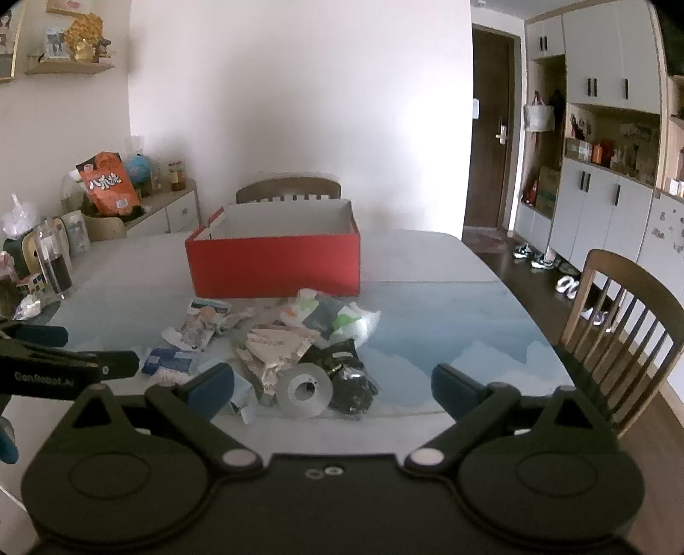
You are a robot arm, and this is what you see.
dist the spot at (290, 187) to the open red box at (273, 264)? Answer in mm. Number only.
927

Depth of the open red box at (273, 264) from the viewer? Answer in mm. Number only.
484

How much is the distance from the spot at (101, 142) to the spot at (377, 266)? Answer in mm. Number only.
1303

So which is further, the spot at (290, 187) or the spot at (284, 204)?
spot at (290, 187)

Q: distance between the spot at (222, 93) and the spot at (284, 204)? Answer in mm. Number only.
937

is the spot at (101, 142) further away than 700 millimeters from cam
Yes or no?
yes

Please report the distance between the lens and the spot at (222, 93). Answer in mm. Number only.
1141

